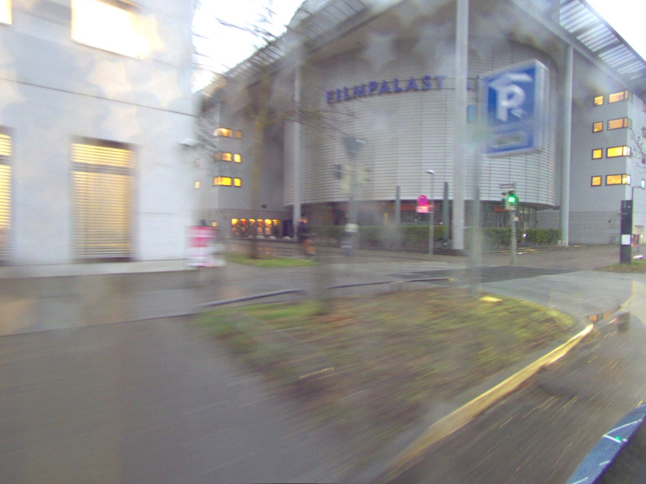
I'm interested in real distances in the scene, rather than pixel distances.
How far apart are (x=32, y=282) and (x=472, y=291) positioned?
9.41m

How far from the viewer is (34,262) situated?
337 inches

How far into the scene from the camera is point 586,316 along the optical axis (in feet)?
23.5

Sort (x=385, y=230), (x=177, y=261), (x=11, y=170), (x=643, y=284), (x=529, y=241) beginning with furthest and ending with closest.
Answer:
(x=529, y=241) > (x=385, y=230) > (x=643, y=284) > (x=177, y=261) > (x=11, y=170)

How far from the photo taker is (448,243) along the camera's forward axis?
27.7m

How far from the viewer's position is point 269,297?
23.4 ft

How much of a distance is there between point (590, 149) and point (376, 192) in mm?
29718

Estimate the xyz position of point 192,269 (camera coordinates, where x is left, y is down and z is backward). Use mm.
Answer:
(3649, 744, -10970)

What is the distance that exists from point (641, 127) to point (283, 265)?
168ft

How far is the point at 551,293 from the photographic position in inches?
402

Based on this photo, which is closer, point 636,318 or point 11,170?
point 636,318

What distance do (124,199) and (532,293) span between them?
10.3 meters

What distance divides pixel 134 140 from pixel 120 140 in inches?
13.2

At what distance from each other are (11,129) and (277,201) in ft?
150

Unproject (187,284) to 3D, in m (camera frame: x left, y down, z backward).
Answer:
(2.95, 0.89, -8.55)

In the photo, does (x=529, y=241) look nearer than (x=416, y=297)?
No

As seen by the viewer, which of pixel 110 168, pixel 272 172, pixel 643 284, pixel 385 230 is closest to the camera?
pixel 110 168

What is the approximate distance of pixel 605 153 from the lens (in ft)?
152

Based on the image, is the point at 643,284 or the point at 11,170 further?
the point at 643,284

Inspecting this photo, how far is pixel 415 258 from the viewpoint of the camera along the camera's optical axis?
19.7 meters

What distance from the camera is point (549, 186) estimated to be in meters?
36.3

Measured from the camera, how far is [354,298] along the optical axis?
7.06 m

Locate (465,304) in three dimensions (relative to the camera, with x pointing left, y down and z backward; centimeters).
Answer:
(-247, 105, -720)
